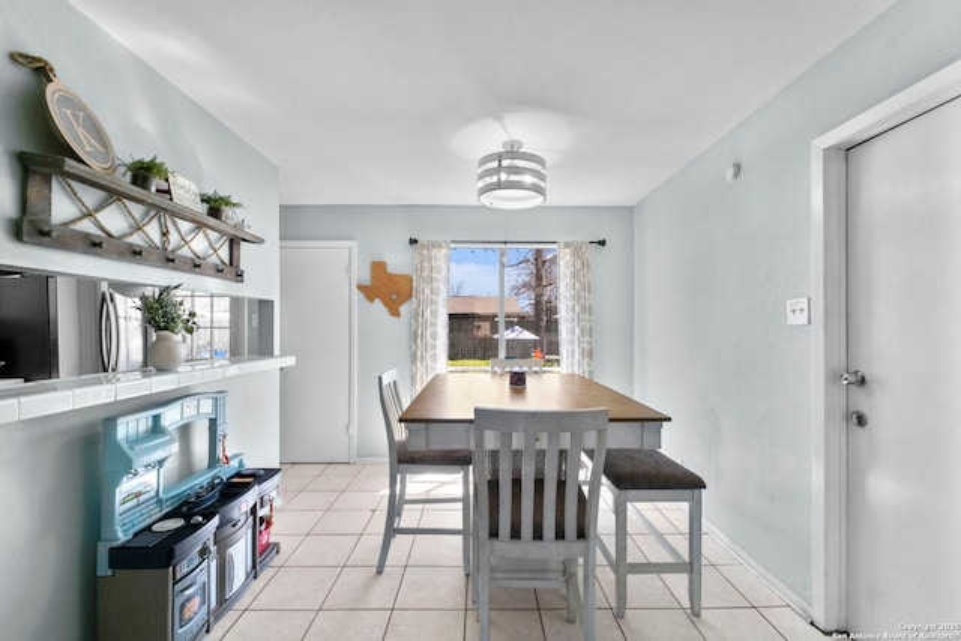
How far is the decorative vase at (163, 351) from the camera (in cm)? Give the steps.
Endpoints: (165, 331), (165, 371)
Real span ≈ 17.1 cm
Apparent span = 371 − 331 = 40 px
Focal length ≈ 470 px
Distance from the camera = focal length × real span / apparent span = 470 × 17.1 / 40 = 200.9 cm
